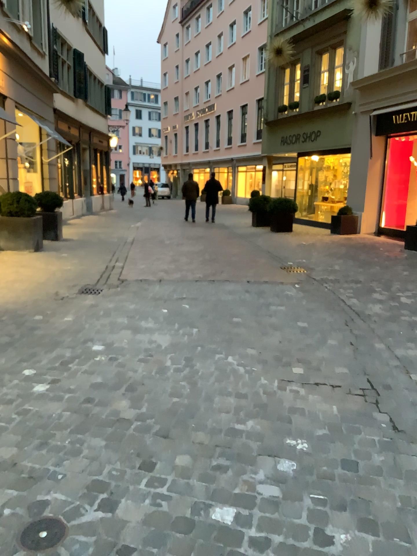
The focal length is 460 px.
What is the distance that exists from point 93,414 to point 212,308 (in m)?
2.33

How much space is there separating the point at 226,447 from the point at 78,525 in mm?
808

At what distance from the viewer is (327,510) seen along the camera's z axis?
1.90 metres

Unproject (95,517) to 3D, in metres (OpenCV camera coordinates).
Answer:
(-0.43, 0.95, 1.80)

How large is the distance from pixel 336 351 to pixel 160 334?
1.45 metres

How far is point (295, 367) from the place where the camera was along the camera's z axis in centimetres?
338

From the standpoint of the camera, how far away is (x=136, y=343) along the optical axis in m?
3.72

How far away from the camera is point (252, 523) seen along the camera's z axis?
70.9 inches

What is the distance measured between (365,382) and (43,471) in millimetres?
2121

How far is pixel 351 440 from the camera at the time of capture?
2422 millimetres

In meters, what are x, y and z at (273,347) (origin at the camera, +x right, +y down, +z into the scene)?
(0.53, 0.61, 3.76)

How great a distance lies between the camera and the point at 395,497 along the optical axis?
79.0 inches

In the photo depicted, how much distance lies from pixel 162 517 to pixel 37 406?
121cm

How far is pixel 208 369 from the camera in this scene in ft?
10.7

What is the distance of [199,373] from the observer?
319 centimetres

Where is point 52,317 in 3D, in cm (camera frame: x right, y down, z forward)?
(-148, 43, 442)

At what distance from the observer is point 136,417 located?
2572mm

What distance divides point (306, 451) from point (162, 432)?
0.74 metres
